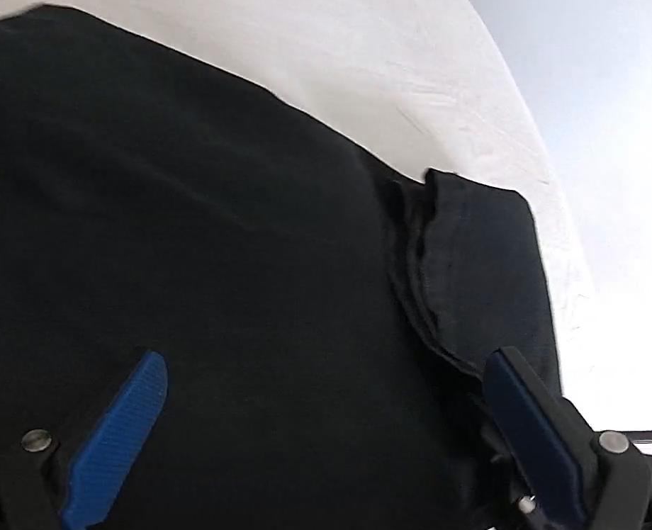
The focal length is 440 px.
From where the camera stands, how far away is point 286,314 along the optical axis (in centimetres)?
16.8

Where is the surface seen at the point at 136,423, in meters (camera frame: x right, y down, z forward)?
(-0.046, 0.040, 0.097)

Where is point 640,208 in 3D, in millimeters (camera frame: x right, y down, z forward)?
(895, -137, 1006)

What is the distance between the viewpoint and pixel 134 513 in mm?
113

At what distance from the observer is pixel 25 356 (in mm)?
108

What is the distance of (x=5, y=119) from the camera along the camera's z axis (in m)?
0.12

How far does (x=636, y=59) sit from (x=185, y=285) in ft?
4.52

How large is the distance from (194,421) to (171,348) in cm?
2.5

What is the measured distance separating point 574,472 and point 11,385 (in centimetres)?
14.3

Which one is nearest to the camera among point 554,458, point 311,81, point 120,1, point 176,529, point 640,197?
point 554,458

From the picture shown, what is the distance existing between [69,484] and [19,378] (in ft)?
0.20

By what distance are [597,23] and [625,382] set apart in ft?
3.61

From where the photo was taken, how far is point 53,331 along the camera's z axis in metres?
0.12

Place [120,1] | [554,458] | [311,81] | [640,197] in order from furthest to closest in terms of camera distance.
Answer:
[640,197] > [311,81] > [120,1] > [554,458]

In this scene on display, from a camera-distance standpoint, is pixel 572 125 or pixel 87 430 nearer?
pixel 87 430

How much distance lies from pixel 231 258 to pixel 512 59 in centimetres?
143.7

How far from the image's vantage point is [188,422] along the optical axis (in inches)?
5.20

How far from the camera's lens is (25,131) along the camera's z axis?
120 millimetres

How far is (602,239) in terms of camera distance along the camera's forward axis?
110.4 centimetres

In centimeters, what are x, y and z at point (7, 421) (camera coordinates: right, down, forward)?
(-9.3, 4.9, 9.8)

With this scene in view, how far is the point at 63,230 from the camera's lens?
0.13 meters

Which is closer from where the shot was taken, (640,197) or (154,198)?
(154,198)

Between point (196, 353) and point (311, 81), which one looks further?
point (311, 81)
